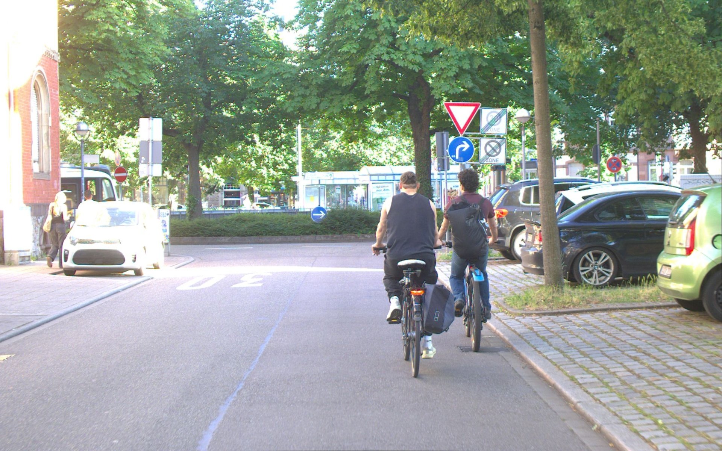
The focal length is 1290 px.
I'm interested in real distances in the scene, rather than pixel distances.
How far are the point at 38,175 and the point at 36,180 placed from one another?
36 cm

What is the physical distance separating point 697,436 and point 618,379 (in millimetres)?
2471

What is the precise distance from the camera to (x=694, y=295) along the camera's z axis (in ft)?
44.0

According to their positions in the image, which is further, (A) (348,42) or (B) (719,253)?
(A) (348,42)

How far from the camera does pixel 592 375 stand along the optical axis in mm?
10639

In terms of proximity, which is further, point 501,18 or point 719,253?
point 501,18

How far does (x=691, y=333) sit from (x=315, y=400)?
4.86 metres

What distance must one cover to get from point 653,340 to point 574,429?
13.7 ft

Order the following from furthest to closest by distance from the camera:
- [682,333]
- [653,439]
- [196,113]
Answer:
[196,113]
[682,333]
[653,439]

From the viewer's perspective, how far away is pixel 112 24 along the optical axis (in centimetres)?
4081

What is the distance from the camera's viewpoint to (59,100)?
33328 mm

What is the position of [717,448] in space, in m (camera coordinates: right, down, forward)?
(2.09, 1.31, 7.50)

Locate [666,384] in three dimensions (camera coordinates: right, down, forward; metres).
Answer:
(2.37, 1.25, 9.91)

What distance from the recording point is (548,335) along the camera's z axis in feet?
44.6

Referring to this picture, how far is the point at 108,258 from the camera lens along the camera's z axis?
2531 cm

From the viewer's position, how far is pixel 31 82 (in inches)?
1196

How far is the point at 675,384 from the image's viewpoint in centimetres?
990

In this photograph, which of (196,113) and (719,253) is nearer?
(719,253)

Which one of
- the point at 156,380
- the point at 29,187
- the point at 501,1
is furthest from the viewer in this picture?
the point at 29,187

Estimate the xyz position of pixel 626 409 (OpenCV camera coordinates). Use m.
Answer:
(1.87, 1.31, 9.01)

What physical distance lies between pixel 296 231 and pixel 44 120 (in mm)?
15457

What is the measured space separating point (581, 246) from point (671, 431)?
10.5 m

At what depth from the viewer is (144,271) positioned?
27248mm
